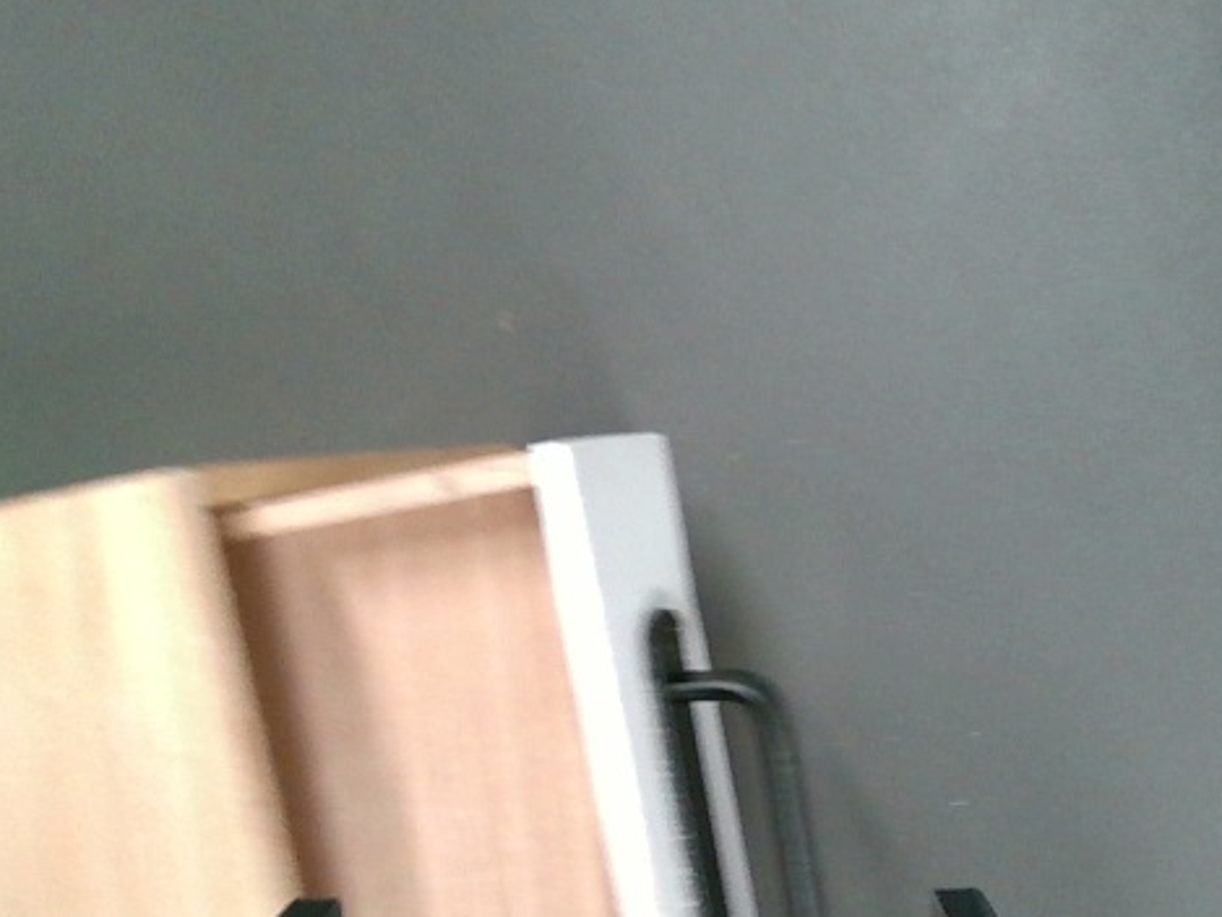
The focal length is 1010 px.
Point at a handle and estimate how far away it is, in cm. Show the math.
Pixel: (782, 769)
Endpoints: (701, 906), (819, 885)
Span in pixels = √((819 − 701)² + (906 − 885)²) = 120 px
Actual span ≈ 3.8 cm
Depth = focal length × actual span ÷ span in pixels = 1010 × 3.8 ÷ 120 = 32.0 cm
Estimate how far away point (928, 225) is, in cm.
40.3
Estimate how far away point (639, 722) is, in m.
0.28
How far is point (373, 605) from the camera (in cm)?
35.1
